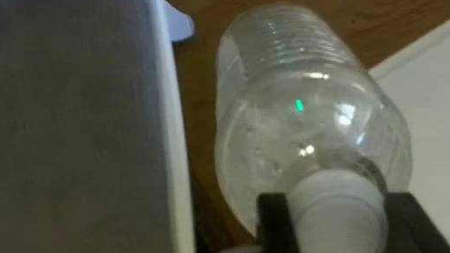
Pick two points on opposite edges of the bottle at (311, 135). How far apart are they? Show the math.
Actual span ~ 6.1 cm
Edge pixels: (227, 202), (377, 84)
Span in pixels = sqrt((377 - 227)**2 + (202 - 84)**2) = 191 px
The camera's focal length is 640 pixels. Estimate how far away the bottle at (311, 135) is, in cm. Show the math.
Distance = focal length * actual span / span in pixels = 640 * 6.1 / 191 = 20.4 cm
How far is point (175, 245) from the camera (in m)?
0.537
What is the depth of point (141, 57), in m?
0.508
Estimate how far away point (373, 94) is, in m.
0.204
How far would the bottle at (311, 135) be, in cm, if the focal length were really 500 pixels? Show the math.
Distance = focal length * actual span / span in pixels = 500 * 6.1 / 191 = 16.0 cm
